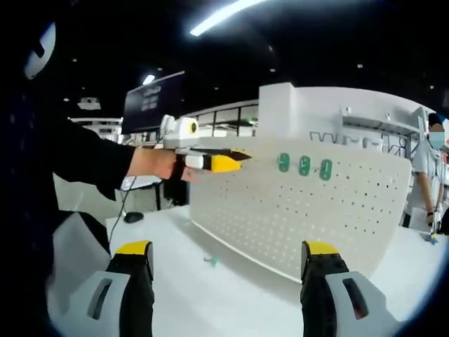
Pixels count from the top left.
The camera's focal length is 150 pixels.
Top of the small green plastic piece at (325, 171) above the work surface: 33.1 cm
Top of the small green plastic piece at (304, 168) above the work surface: 33.1 cm
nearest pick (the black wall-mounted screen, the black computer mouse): The black computer mouse
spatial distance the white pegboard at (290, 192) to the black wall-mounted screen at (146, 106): 92.3 cm
